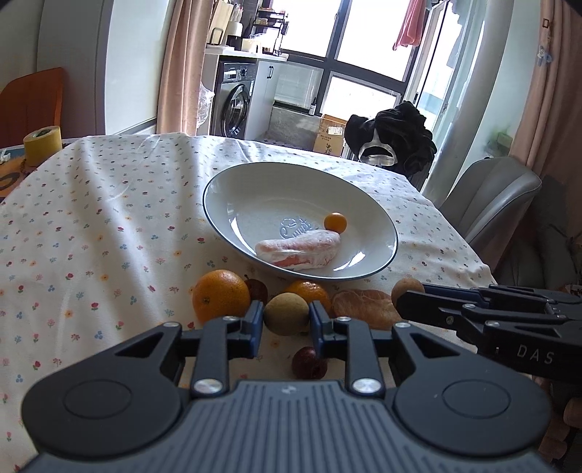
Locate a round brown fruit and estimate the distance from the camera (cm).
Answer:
(286, 313), 14.1 cm

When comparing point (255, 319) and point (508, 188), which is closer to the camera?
point (255, 319)

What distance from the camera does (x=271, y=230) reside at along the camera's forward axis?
11.24 inches

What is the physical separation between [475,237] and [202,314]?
3.191 feet

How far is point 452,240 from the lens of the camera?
38.0 centimetres

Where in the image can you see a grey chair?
(498,197)

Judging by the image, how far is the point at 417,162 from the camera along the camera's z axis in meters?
1.090

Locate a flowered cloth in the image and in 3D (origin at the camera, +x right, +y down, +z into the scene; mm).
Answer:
[91, 233], at (-200, -10, 223)

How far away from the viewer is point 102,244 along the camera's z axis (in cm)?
21.4

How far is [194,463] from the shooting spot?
3.5 cm

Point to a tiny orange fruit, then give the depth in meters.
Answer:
(335,222), 0.295 meters

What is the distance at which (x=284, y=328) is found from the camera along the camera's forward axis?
14.0 cm

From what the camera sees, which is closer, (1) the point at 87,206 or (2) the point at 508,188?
(1) the point at 87,206

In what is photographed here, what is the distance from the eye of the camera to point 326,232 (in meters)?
0.279

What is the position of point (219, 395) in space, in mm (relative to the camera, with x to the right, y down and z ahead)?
(-17, 37, 57)

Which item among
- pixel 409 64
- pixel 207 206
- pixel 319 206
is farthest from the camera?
pixel 409 64

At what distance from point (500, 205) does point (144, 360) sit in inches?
40.26

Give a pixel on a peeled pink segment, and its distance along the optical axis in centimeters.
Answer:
(298, 249), 24.2 centimeters

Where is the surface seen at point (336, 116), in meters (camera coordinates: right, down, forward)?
(0.518, -1.327, 2.608)

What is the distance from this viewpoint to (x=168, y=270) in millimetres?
219

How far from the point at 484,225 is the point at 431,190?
51.1cm

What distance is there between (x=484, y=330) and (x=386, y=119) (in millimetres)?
1232

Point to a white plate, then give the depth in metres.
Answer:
(254, 197), 0.315 metres
